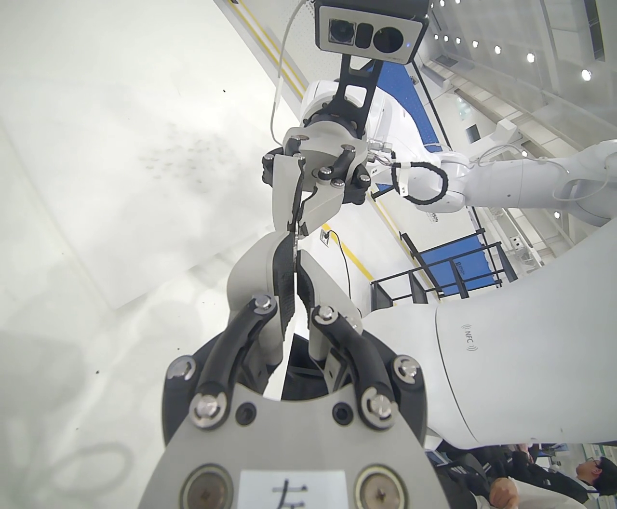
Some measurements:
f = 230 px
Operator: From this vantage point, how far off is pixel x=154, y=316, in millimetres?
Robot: ~194 millimetres
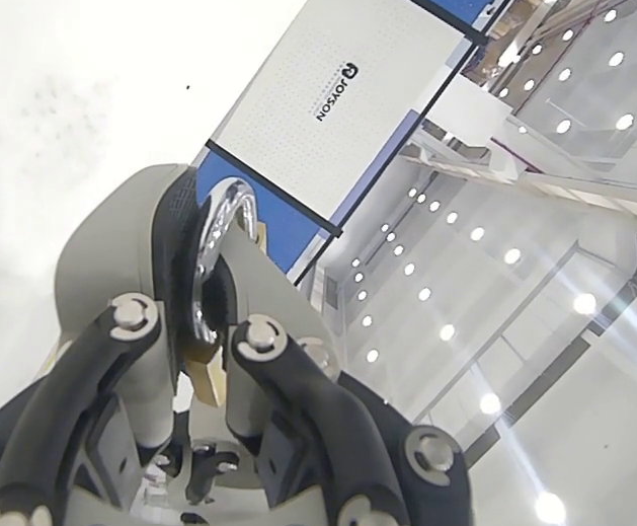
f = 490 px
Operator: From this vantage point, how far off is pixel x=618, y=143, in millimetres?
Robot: ~9223 millimetres
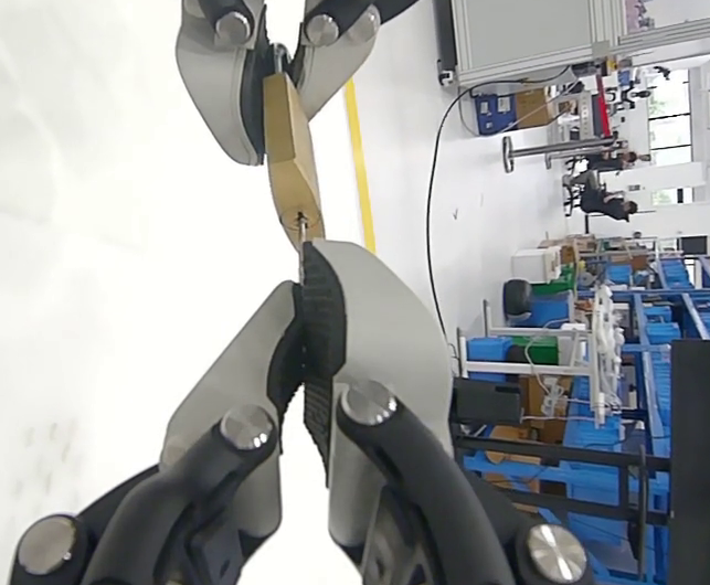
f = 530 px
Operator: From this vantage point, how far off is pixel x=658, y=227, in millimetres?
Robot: ~6498 millimetres
